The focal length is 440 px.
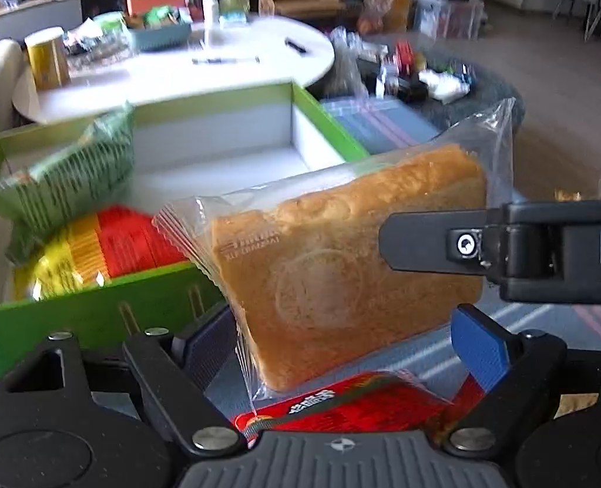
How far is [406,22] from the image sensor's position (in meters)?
2.487

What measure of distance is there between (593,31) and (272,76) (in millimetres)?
4260

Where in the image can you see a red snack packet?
(355, 408)

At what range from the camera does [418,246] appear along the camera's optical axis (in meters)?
0.128

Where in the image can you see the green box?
(67, 326)

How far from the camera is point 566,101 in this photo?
198.2cm

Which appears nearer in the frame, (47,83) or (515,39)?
(47,83)

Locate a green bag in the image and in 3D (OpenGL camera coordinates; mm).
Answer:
(67, 173), at (-156, 43, -262)

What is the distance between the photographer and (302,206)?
153mm

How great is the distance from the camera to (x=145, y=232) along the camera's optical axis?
0.857 feet

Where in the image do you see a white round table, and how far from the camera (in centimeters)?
(178, 67), 84.0 centimeters

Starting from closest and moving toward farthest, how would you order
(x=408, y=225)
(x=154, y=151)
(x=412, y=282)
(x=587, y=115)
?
(x=408, y=225), (x=412, y=282), (x=154, y=151), (x=587, y=115)

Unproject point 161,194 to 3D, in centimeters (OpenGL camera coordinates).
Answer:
(-11.7, 3.9, -35.4)

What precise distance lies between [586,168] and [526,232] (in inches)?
71.71

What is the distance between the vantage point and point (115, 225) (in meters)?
0.263

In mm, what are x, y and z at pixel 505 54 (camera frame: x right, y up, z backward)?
(1333, 1237, -2474)

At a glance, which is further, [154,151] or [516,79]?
[516,79]

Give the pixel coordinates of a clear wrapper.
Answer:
[343, 273]

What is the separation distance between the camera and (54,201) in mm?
260

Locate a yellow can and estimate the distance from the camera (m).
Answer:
[47, 59], 0.737 m

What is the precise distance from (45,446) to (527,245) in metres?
0.092

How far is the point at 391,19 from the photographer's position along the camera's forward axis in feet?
7.988

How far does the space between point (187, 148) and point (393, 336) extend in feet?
0.944
